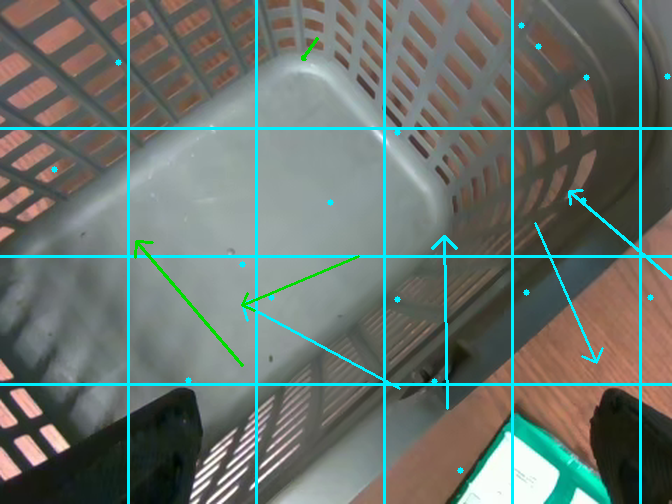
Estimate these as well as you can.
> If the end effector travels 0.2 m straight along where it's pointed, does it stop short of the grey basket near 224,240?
Yes.
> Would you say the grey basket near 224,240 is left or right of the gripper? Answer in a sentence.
I'm going with left.
